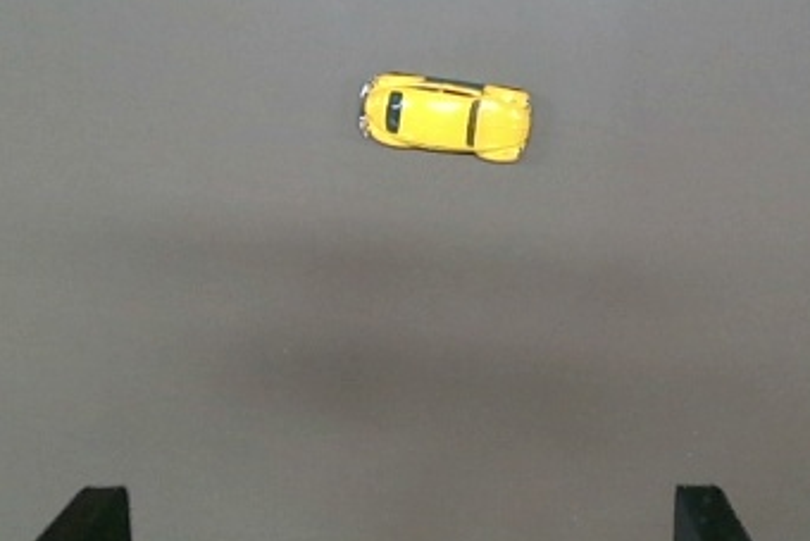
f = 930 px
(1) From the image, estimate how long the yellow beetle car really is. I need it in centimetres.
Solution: 10.7 cm
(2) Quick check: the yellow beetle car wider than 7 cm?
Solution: No
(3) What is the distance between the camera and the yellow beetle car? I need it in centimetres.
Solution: 57.7 cm
